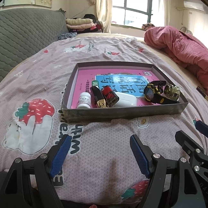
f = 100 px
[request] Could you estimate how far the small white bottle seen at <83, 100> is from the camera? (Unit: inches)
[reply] 7 inches, roughly.
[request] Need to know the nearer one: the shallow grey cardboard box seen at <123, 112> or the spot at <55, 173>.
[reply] Pretty sure it's the spot at <55, 173>.
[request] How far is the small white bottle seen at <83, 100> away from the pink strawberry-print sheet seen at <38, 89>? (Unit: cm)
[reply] Looks like 18 centimeters.
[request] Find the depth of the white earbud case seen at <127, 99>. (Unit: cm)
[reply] That's 20 centimeters.
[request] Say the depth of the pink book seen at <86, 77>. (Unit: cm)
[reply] I'd say 30 centimeters.
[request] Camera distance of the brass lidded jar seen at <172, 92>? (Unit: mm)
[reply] I'd estimate 203 millimeters.
